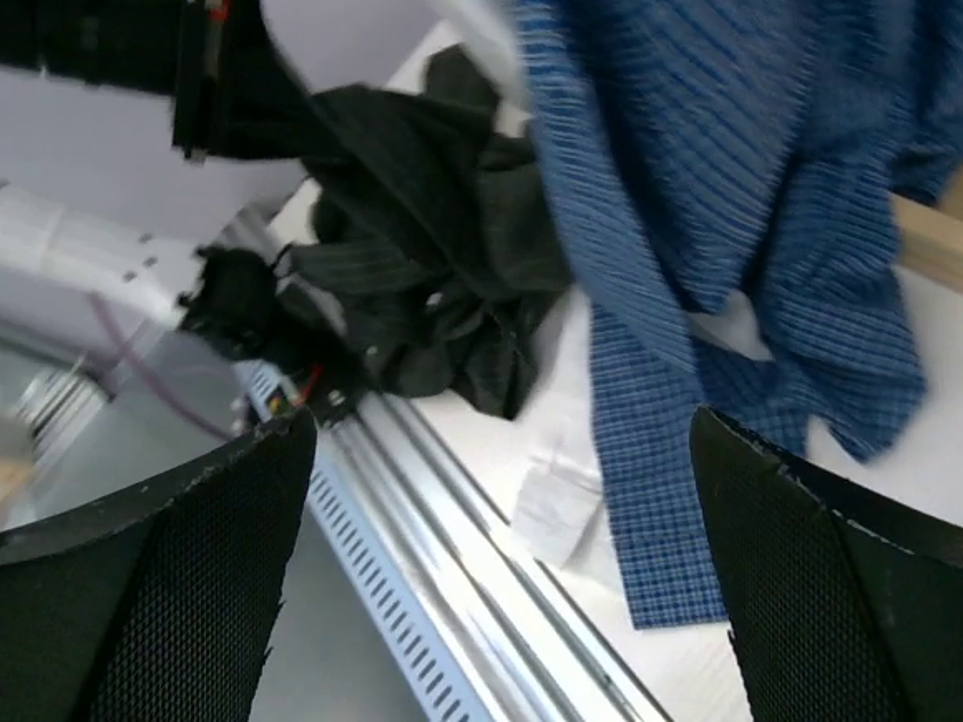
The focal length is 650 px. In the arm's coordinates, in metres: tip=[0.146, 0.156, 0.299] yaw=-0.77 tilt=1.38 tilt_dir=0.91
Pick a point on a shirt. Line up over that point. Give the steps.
Shirt: pixel (739, 83)
Spot straight below the gripper: (751, 565)
Offset right in the image ≈ 0.062 m
Offset up in the image ≈ 0.130 m
Image right, in the arm's axes = (cos(yaw), sin(yaw)) = (cos(-0.77), sin(-0.77)) = (0.718, -0.696)
Image up, in the arm's axes = (-sin(yaw), cos(yaw)) = (0.696, 0.718)
Move = offset right × image right + offset up × image up = 0.062 × (0.718, -0.696) + 0.130 × (0.696, 0.718) = (0.135, 0.050) m
Goal = tip + move = (0.146, 0.156) + (0.135, 0.050) = (0.281, 0.206) m
Length of the move = √(0.135² + 0.050²) = 0.144 m
Lined up already (within 0.02 m)? 0.144 ≥ 0.02, so no
